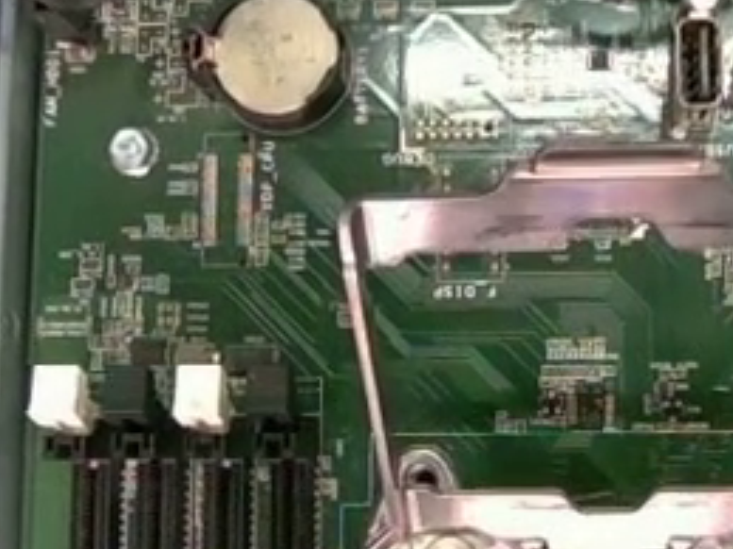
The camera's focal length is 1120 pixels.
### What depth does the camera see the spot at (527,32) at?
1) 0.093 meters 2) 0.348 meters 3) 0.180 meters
3

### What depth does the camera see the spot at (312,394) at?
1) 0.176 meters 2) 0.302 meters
1

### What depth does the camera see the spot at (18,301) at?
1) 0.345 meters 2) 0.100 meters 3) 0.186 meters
3

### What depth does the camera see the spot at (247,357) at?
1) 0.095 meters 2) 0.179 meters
2

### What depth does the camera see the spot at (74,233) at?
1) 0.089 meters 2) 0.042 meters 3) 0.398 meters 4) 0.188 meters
4

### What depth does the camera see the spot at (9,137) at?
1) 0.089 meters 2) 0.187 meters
2

